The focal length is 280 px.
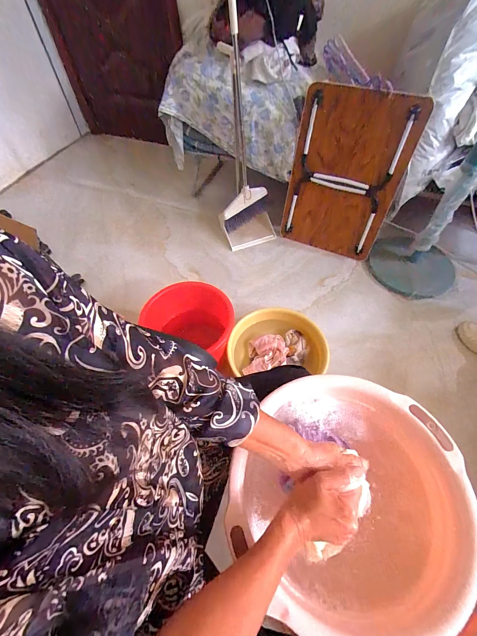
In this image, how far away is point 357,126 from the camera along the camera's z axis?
1.209 m

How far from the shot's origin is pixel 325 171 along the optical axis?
1.310 metres

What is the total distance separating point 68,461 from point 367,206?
1478 mm

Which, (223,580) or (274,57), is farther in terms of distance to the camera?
(274,57)

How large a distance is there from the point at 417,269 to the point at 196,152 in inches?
48.41

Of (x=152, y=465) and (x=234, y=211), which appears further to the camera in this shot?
(x=234, y=211)

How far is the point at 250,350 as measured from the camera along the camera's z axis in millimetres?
1136

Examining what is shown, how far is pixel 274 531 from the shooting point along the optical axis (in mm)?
382

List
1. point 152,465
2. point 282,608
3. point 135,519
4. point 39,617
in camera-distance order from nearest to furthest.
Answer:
1. point 39,617
2. point 135,519
3. point 152,465
4. point 282,608

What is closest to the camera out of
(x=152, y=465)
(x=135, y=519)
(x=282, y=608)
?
(x=135, y=519)

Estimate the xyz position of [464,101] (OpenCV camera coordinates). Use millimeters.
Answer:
(899, -862, 1129)

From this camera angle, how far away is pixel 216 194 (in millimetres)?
1746

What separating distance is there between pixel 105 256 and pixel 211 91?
3.033 feet

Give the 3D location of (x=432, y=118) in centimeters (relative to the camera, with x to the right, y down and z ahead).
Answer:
(77.4, -79.6, 112.9)

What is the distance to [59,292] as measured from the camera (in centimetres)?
22.5

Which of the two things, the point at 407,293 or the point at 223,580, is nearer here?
the point at 223,580

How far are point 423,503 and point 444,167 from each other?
127.4 centimetres

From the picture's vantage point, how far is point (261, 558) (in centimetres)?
35.5

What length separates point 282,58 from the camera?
3.818 feet

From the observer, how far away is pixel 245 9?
1.046 meters

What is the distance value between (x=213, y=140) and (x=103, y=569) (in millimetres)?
1459

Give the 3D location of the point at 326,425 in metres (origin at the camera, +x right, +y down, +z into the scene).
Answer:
(0.172, 0.209, 0.551)

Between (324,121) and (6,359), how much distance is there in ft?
4.822
